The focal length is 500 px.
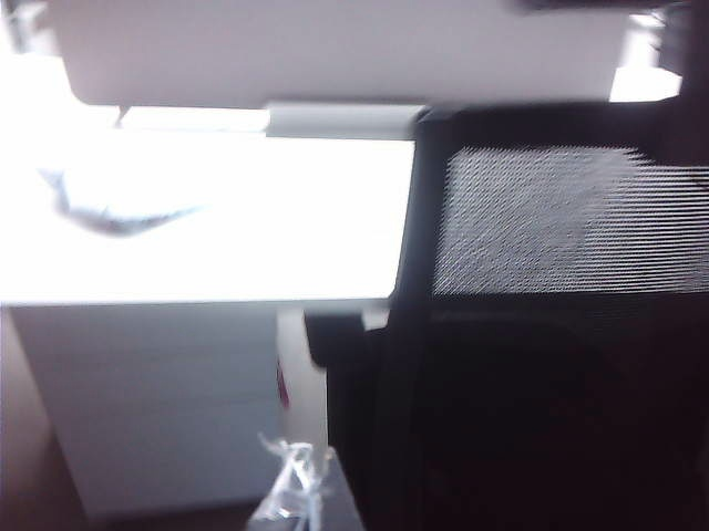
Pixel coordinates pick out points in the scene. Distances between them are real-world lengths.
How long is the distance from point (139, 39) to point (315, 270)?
792 millimetres

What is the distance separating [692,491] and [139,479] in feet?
3.37

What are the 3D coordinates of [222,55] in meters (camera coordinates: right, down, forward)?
(-0.307, -0.458, 1.094)

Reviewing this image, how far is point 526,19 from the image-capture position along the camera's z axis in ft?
3.58

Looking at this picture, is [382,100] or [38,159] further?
[382,100]

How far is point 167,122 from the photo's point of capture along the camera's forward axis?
117.3 centimetres

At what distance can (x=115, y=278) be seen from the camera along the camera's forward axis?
57.8 cm

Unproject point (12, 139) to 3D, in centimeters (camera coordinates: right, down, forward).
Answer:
(-70.7, -25.6, 101.5)

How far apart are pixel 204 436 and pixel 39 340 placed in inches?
14.45

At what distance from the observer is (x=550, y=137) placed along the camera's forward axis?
0.37 meters

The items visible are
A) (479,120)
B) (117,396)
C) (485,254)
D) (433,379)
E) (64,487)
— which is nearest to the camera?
(479,120)

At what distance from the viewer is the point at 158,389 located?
0.97m

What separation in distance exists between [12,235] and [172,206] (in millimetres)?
201

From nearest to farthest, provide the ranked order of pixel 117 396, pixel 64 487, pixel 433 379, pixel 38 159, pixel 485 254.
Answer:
pixel 485 254
pixel 433 379
pixel 38 159
pixel 117 396
pixel 64 487

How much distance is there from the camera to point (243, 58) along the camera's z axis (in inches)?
43.25

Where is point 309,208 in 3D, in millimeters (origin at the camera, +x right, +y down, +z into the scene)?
(-83, -89, 766)

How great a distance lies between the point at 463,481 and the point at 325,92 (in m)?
0.86

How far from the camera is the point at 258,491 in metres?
1.16

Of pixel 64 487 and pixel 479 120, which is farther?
pixel 64 487

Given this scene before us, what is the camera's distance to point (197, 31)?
1.06m

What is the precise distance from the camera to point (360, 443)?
2.460 ft

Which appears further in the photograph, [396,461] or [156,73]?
[156,73]

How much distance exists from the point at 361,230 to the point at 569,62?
2.534ft
